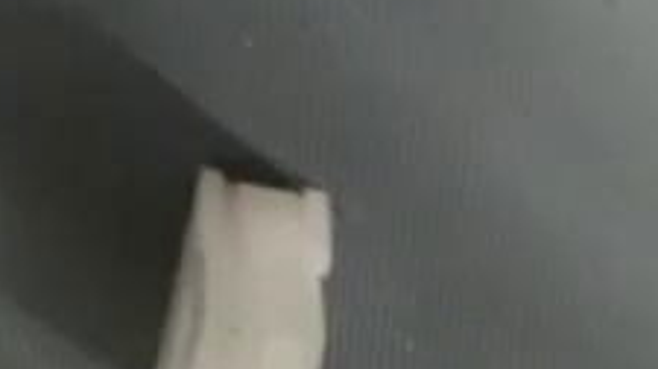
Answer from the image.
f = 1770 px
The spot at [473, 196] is 0.000 m above the table.
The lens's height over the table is 0.148 m.
